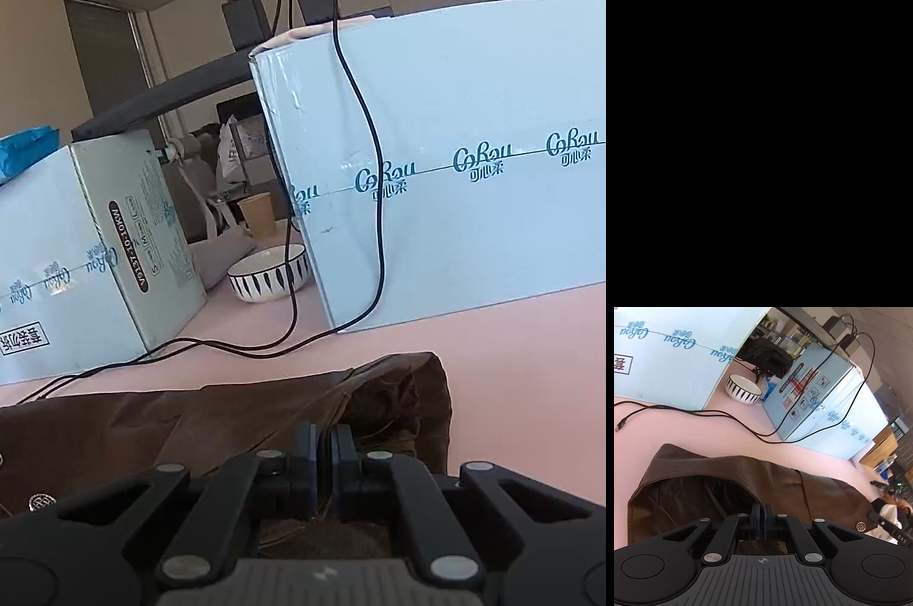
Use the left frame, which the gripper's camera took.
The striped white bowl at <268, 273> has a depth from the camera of 0.563 m.
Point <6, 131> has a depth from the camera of 2.082 m.
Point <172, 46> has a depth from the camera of 3.551 m.
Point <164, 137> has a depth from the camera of 3.571 m.
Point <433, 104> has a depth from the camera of 0.346 m.
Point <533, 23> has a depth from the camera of 0.299 m.
